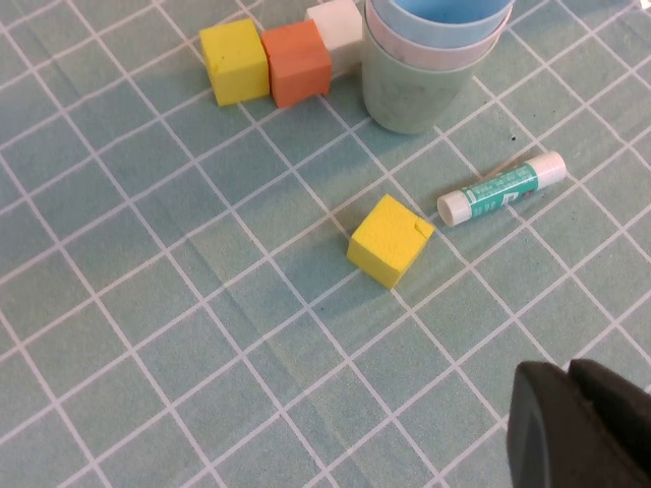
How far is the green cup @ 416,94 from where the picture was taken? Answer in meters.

Roughly 0.359 m

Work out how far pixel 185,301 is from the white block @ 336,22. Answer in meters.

Roughly 0.206 m

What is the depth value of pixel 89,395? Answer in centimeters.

Roughly 34.7 cm

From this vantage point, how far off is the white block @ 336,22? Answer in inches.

Roughly 16.1 in

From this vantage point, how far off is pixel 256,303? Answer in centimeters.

Roughly 37.1 cm

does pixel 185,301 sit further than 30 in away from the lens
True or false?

False

